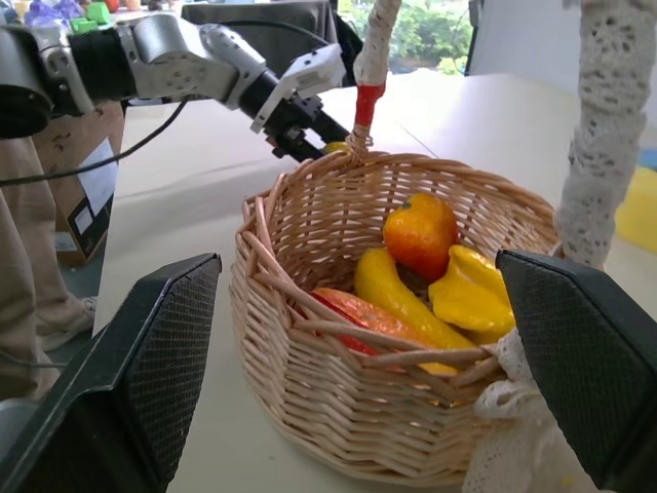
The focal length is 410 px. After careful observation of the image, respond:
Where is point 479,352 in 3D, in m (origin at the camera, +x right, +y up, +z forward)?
(0.057, -0.039, 0.145)

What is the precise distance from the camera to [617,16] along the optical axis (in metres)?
0.097

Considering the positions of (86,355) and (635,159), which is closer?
(86,355)

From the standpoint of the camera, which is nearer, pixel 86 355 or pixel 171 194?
pixel 86 355

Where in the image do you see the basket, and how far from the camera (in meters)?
(340, 412), 0.175 meters

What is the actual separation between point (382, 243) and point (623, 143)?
22.5cm

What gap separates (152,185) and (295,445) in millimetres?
340

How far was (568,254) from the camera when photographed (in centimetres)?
11.9

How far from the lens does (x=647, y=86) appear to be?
0.101 metres

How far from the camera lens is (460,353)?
14.5 cm

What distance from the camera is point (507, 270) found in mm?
100

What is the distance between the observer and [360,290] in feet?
0.930

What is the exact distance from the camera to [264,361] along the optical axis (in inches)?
8.01

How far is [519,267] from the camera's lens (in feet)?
0.309

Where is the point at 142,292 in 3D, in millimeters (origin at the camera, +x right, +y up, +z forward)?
(-32, -8, 72)

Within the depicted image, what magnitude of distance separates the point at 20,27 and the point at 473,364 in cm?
36.9

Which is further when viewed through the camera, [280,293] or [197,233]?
[197,233]

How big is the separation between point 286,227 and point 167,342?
0.665 feet
